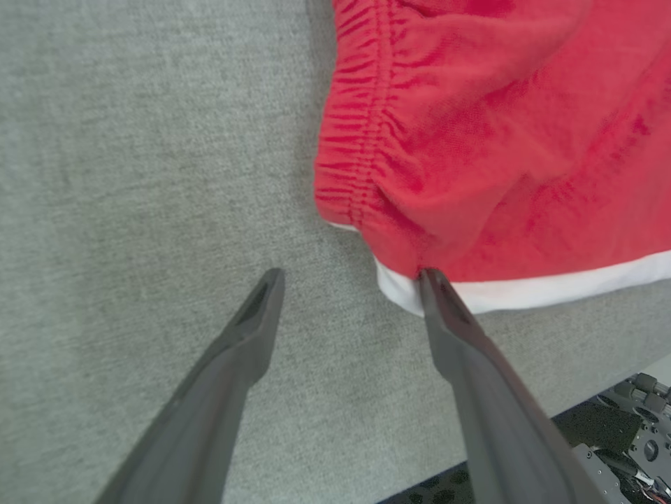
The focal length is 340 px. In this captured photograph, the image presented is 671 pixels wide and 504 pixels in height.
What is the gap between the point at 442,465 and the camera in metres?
0.130

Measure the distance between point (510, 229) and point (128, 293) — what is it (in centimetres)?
12.3

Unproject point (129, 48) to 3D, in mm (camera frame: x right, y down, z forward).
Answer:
(-55, -54, 88)

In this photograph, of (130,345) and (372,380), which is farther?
(372,380)

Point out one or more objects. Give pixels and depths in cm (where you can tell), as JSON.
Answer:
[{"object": "grey cushion", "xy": [78, 211], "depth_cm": 8.7}, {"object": "red shorts", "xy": [532, 141]}]

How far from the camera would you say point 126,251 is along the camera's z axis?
9.0cm

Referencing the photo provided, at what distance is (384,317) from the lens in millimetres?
110

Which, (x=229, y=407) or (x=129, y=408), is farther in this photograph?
(x=129, y=408)

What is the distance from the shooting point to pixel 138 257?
0.297 feet

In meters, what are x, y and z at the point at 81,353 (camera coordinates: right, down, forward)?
(-0.066, 0.027, 0.089)

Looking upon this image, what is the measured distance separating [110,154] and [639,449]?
1.712ft

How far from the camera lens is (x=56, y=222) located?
0.282 feet

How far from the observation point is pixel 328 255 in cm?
10.2

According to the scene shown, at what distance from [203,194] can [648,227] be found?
0.602ft

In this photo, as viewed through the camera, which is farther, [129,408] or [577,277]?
[577,277]

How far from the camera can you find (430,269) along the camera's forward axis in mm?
97

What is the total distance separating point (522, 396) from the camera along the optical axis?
6.1 cm
